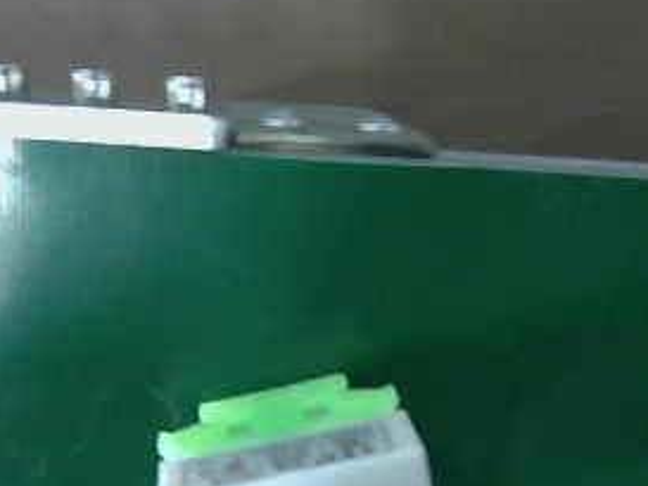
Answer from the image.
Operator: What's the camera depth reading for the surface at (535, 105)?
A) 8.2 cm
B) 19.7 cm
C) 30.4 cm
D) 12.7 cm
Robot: C
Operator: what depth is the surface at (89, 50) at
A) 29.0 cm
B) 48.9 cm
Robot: A
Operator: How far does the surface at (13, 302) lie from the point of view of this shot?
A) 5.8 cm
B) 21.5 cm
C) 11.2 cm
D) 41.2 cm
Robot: B
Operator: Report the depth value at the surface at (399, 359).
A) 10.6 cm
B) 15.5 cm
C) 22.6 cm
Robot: C
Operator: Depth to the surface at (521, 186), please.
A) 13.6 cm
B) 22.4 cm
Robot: B
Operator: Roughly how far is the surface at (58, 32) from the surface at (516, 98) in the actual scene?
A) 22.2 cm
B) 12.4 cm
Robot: B
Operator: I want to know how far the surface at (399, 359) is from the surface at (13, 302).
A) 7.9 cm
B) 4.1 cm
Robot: A
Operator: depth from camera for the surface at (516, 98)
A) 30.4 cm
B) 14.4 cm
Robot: A
